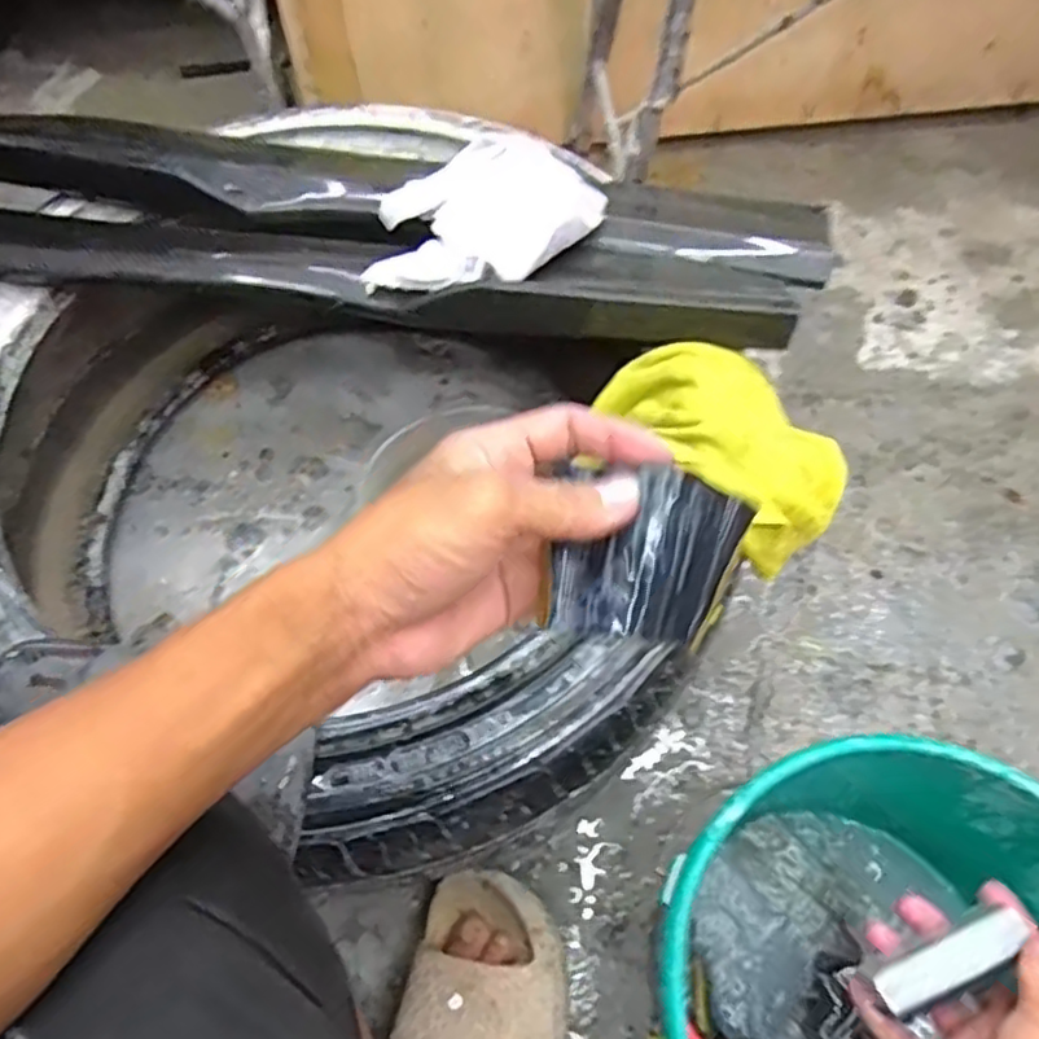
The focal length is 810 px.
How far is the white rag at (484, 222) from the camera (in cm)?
61.0
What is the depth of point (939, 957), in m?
0.41
